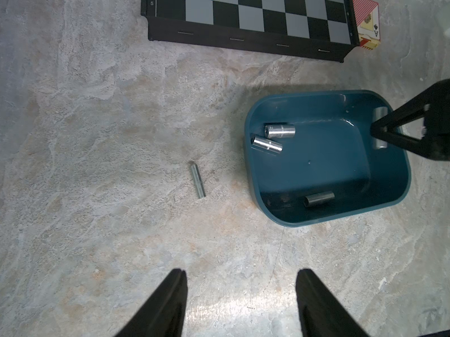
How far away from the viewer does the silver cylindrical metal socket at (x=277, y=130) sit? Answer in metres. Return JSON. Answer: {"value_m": 0.297}
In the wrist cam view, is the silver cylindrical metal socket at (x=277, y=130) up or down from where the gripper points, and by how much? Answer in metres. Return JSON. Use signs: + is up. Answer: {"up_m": 0.007}
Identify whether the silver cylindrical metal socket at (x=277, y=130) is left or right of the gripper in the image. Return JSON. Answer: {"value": "right"}
